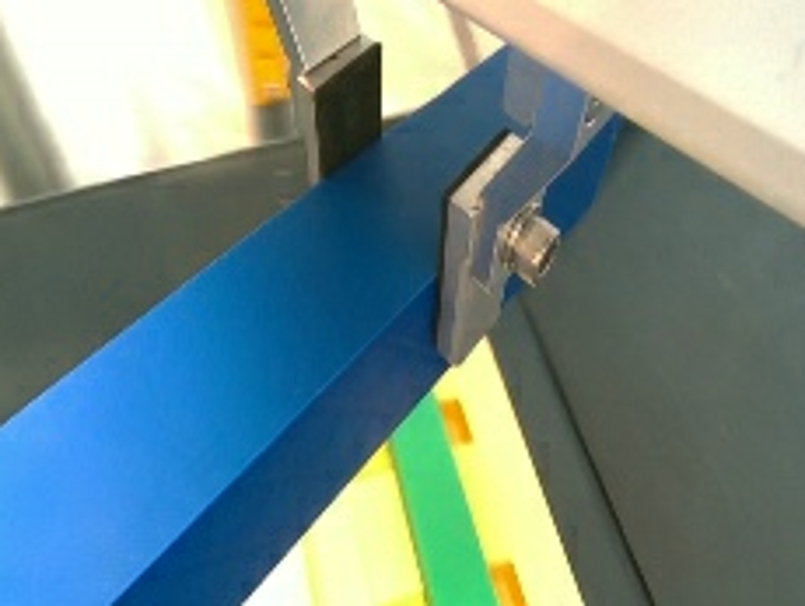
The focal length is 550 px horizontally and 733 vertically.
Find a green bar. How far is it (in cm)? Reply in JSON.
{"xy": [463, 586], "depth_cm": 33.5}
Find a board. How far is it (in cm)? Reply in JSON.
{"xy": [537, 569], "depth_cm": 36.6}
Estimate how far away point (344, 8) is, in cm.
12.5
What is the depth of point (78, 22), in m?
0.415
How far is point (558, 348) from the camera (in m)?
0.494
